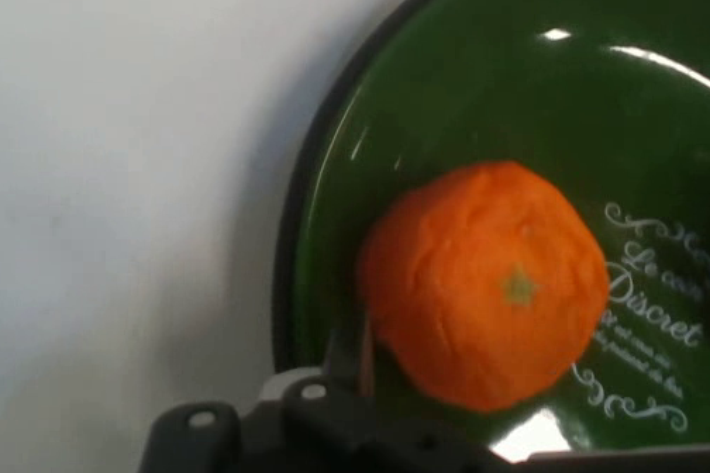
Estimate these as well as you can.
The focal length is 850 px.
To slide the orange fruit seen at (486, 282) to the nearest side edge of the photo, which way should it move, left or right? right
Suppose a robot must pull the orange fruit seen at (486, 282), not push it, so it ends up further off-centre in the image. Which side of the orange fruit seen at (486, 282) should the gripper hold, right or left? right
